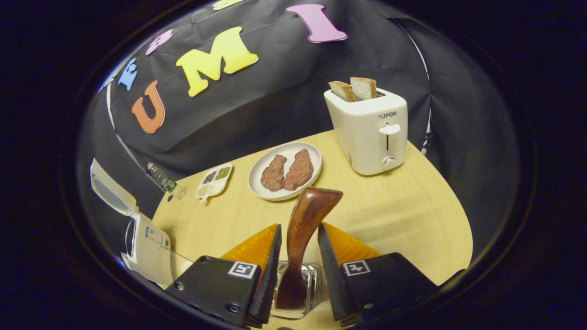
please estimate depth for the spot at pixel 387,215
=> I'd estimate 0.193 m.
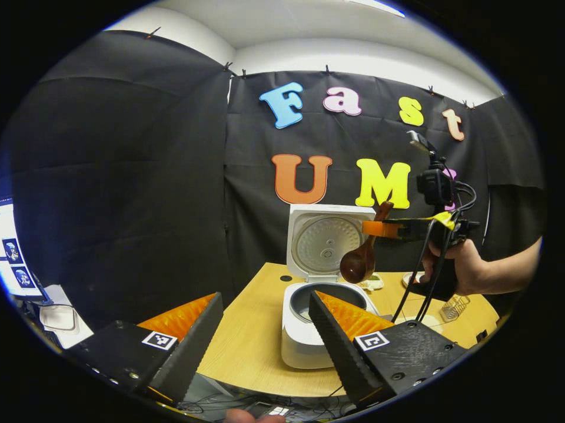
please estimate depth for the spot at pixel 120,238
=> I'd estimate 0.485 m.
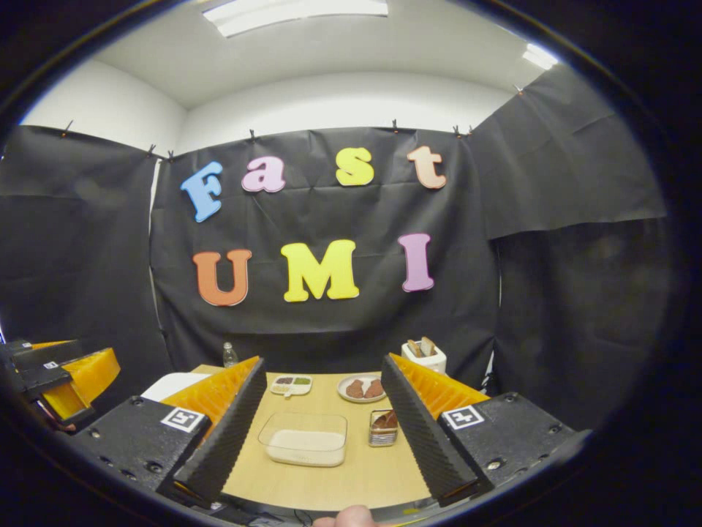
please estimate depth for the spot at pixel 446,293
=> I'd estimate 1.104 m.
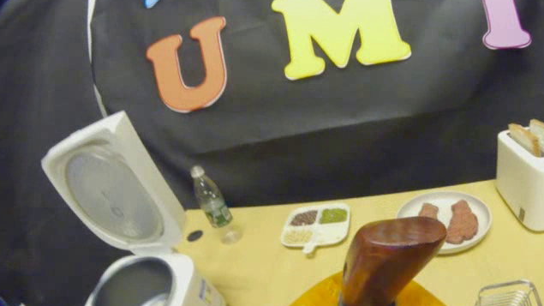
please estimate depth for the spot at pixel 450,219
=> I'd estimate 0.452 m.
